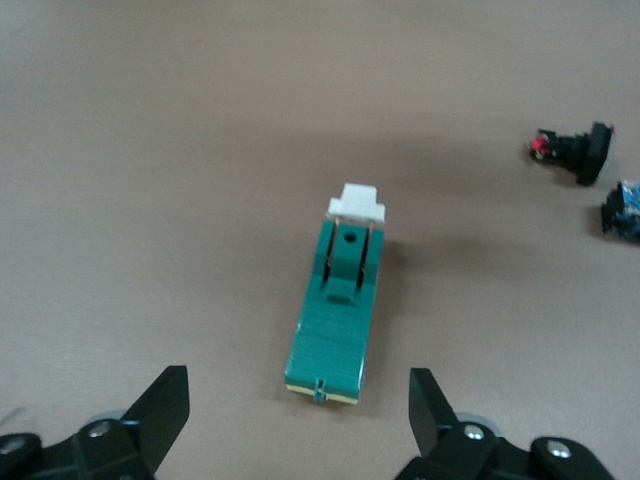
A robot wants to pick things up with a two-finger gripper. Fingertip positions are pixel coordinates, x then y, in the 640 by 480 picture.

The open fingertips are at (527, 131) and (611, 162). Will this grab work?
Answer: Yes

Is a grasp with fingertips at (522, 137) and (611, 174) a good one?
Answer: Yes

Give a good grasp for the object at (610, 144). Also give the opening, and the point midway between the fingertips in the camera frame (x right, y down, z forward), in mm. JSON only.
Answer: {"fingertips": [[567, 132], [582, 190]], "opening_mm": 80, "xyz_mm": [231, -77, 352]}

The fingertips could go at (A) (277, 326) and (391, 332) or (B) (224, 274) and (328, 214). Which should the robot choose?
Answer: A

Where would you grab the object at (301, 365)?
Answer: [[294, 284], [390, 302]]

